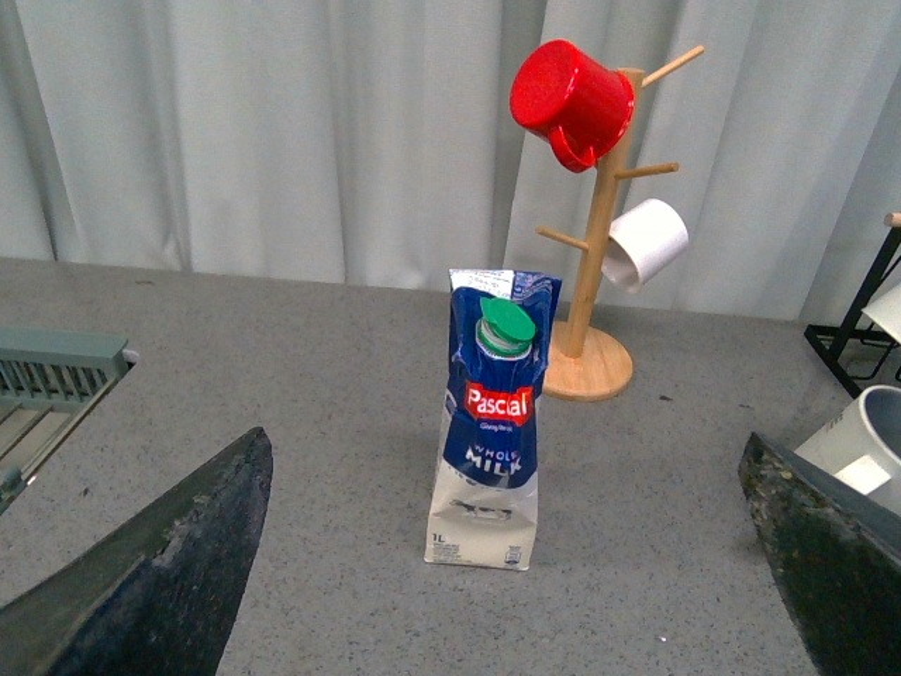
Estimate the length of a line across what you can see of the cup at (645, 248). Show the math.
Physical size ≈ 6.2 cm
Edge pixels: (618, 218), (662, 268)
Size in pixels = √((662 − 618)² + (268 − 218)²) = 67 px
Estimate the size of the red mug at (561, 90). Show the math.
Physical size ≈ 9.2 cm
Edge pixels: (527, 58), (616, 142)
Size in pixels = √((616 − 527)² + (142 − 58)²) = 122 px
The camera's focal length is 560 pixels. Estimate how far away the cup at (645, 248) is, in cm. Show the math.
Depth = focal length × physical size ÷ size in pixels = 560 × 6.2 ÷ 67 = 51.8 cm
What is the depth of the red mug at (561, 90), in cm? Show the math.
Depth = focal length × physical size ÷ size in pixels = 560 × 9.2 ÷ 122 = 42.2 cm
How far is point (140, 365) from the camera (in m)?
0.57
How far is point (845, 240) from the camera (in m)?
0.68
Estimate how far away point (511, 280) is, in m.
0.33
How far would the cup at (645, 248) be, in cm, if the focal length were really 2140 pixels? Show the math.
Depth = focal length × physical size ÷ size in pixels = 2140 × 6.2 ÷ 67 = 198.0 cm
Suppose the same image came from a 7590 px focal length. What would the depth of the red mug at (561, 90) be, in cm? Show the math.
Depth = focal length × physical size ÷ size in pixels = 7590 × 9.2 ÷ 122 = 572.4 cm
